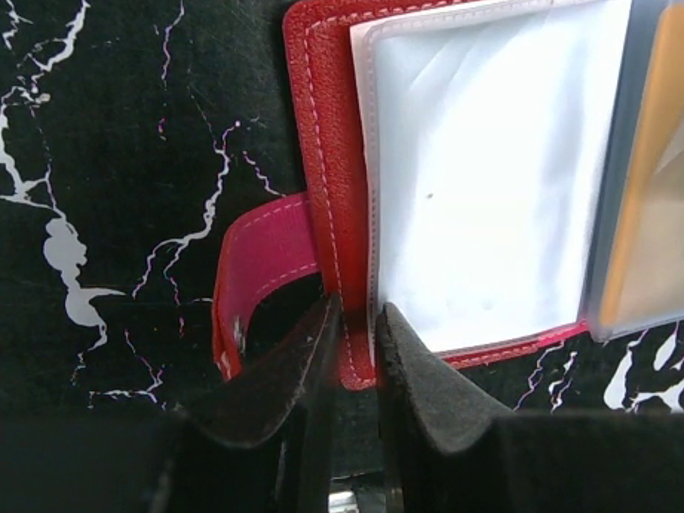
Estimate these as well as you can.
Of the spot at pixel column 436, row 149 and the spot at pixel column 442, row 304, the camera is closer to the spot at pixel column 436, row 149.
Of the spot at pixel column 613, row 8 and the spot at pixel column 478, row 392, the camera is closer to the spot at pixel column 478, row 392.
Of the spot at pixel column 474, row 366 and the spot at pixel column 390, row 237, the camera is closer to the spot at pixel column 390, row 237.
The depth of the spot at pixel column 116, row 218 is 13cm.
